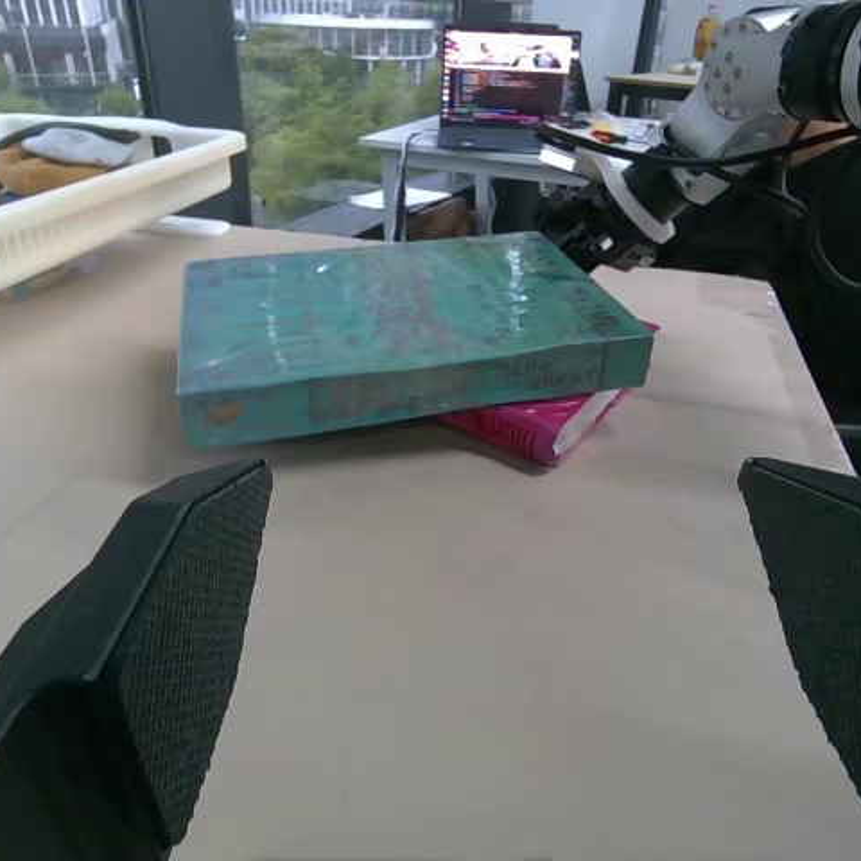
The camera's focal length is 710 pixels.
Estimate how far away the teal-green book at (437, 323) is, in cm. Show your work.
Physical span ≈ 23.6 cm
Endpoints: (180, 358), (616, 299)
Apparent span = √((616 − 180)² + (358 − 299)²) = 440 px
Depth = focal length × physical span / apparent span = 710 × 23.6 / 440 = 38.1 cm
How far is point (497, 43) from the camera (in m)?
1.354
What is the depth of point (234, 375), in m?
0.330
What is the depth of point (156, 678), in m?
0.065
